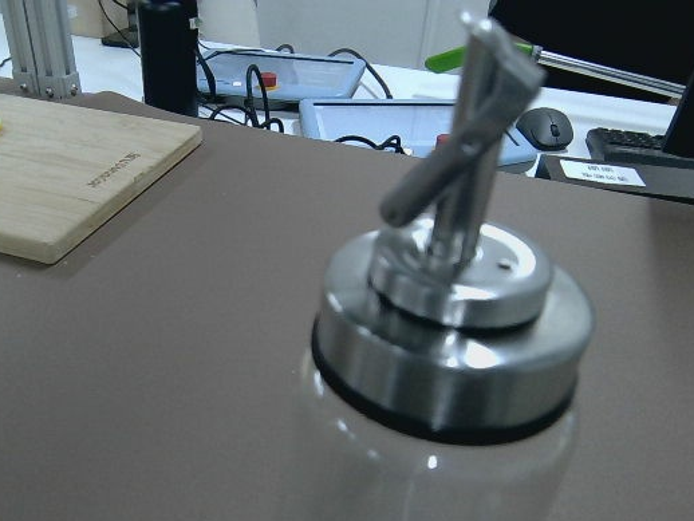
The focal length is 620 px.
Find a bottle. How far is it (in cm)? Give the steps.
Pixel: (434, 435)
Endpoints: (316, 319), (578, 358)
Size in pixels = sqrt((578 - 316)**2 + (358 - 319)**2) = 265 px
Real size ~ 4.7 cm
Distance from the camera = focal length * real size / size in pixels = 620 * 4.7 / 265 = 11.0 cm
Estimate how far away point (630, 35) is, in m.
1.283
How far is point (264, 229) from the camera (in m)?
0.467
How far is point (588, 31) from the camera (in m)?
1.305
